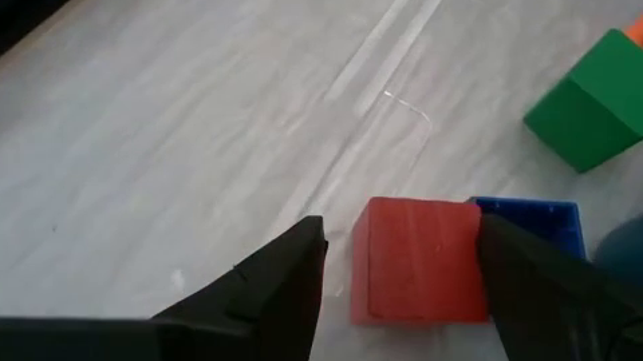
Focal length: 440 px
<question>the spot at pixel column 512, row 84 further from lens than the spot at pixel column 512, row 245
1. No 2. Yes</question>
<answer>2.</answer>
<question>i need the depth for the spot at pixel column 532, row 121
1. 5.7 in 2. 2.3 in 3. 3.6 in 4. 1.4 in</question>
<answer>1.</answer>
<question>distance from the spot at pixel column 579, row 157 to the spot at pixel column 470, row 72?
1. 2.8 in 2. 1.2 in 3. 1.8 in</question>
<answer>3.</answer>
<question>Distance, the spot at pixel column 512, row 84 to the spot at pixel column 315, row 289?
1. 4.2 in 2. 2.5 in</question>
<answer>1.</answer>
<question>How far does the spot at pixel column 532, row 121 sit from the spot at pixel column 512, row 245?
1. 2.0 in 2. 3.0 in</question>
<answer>2.</answer>
